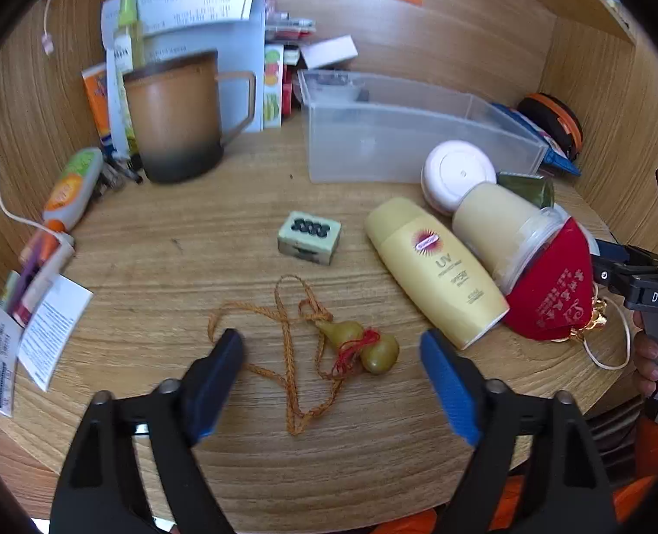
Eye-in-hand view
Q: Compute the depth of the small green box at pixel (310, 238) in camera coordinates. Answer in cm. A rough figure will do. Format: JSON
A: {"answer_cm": 15}
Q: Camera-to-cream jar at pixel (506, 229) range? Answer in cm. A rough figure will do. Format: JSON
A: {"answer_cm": 13}
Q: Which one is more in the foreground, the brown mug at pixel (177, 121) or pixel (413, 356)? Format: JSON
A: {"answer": "pixel (413, 356)"}
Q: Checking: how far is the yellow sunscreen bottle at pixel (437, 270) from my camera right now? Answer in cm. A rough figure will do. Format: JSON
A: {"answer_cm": 13}
